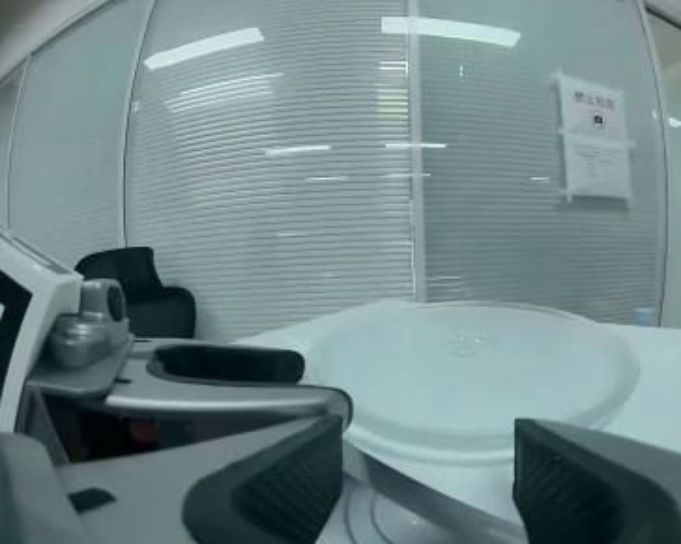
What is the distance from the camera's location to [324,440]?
0.089 meters

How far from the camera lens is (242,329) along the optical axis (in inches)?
38.53

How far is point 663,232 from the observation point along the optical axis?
0.644 meters

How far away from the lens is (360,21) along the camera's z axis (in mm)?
798

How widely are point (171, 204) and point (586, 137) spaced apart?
58.42 inches

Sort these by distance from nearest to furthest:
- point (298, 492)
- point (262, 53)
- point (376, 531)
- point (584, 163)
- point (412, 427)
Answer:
point (298, 492), point (412, 427), point (376, 531), point (584, 163), point (262, 53)

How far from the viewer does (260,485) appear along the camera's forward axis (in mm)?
63

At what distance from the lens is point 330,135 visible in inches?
33.79

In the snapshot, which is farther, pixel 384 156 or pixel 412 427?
pixel 384 156

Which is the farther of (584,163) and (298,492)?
(584,163)

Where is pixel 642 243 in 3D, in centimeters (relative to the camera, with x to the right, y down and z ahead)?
(113.1, -11.8, 67.6)

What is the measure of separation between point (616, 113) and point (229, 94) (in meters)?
1.413

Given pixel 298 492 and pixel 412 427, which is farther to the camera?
pixel 412 427

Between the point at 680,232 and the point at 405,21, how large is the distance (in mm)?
1410

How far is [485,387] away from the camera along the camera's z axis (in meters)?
0.125

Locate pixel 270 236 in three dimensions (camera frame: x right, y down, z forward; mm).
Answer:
(-224, -111, 925)

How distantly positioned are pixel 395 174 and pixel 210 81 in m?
0.747

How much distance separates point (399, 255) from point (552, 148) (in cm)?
65.2

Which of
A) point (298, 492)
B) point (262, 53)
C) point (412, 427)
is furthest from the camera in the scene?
point (262, 53)

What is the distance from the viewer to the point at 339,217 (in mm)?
881

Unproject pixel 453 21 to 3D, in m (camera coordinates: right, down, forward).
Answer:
(0.328, -0.890, 0.743)

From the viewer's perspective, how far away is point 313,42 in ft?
2.736

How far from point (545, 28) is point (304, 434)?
1346 millimetres
